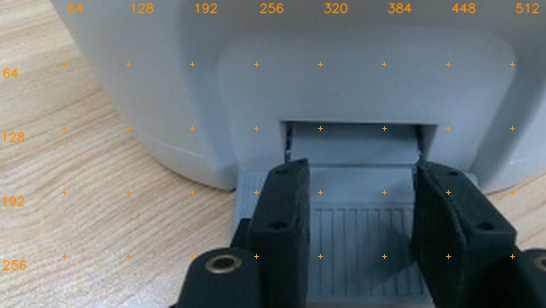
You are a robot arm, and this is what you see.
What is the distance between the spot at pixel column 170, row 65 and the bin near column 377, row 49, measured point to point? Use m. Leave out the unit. 0.043
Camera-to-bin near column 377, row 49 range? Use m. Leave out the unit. 0.086
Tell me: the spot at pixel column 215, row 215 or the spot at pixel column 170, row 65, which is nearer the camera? spot at pixel column 170, row 65
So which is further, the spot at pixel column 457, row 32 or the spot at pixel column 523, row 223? spot at pixel column 523, row 223
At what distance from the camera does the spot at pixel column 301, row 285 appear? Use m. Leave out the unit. 0.076
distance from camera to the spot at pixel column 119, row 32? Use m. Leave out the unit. 0.089
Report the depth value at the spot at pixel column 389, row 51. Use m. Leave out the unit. 0.087
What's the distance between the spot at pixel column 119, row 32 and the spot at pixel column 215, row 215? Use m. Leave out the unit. 0.062
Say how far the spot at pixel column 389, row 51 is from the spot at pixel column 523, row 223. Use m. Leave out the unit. 0.075
